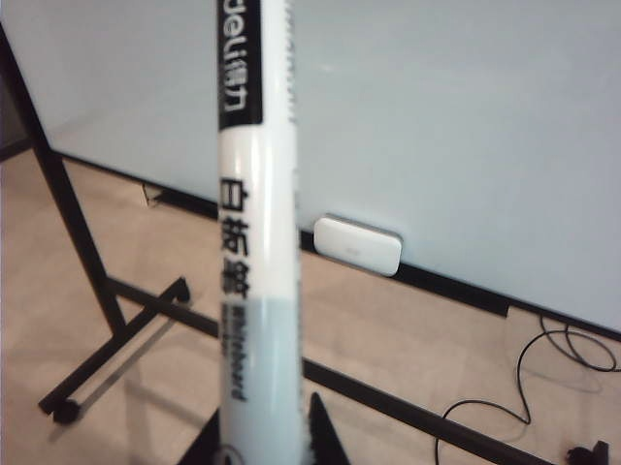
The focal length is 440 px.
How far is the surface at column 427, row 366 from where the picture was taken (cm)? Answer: 127.9
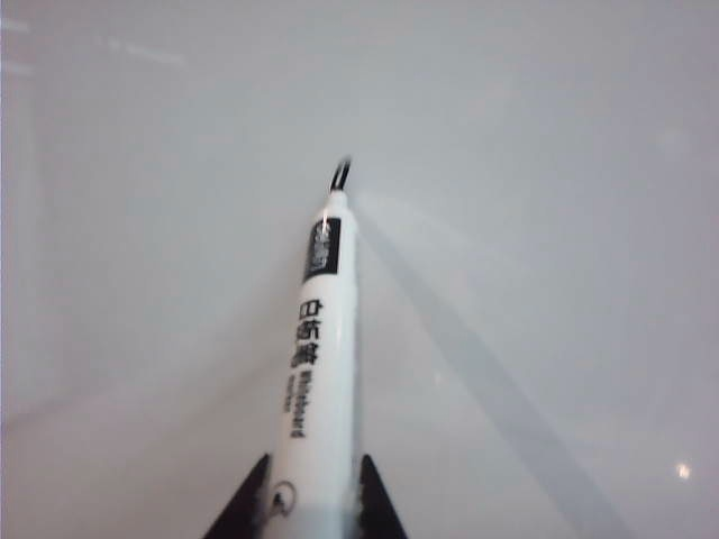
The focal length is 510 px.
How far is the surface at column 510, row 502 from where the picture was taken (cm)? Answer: 16.6
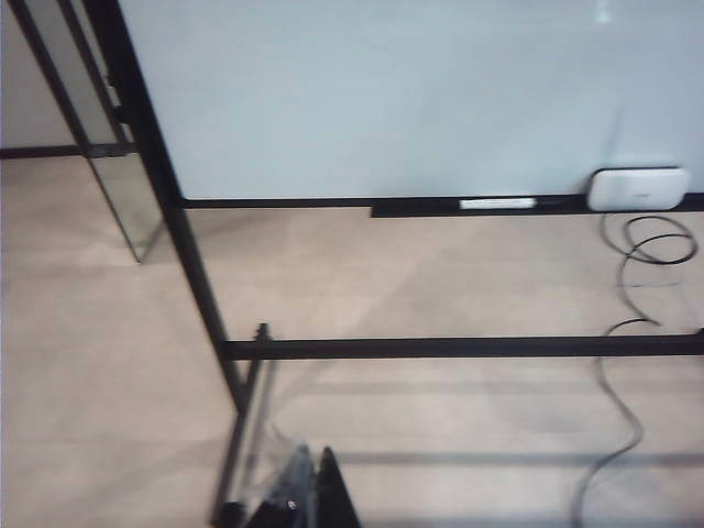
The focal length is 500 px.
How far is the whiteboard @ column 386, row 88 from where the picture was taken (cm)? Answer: 65.4
